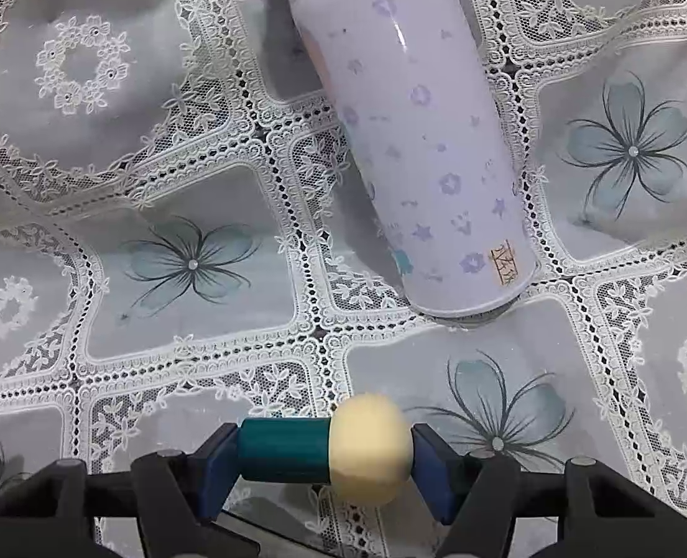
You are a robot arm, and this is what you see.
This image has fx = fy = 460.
[request] From this vantage point, how far off is point (63,342)? Reply in plain English.
[reply] It's roughly 21 cm from the lens.
[request] distance from camera to point (171,339)? Reply in plain English.
[reply] Estimated at 21 cm.
[request] what is distance of point (191,266) to the camera
Reply in plain English.
[reply] 24 cm from the camera.
[request] Between point (191,266) and point (63,342), what's the distance? Reply in plain English.
[reply] Best guess: 8 cm.
[request] For this image, determine the depth of point (440,493). Reply in plain English.
[reply] About 10 cm.
[request] Distance from camera to point (247,532): does it exceed 8.8 cm?
[reply] Yes.
[request] Compute the depth of point (664,185) in camera coordinates. Reply in plain English.
[reply] Estimated at 18 cm.
[request] How far apart, point to point, are point (440,493) and point (171,339)? Reply in plain English.
[reply] Looks like 16 cm.
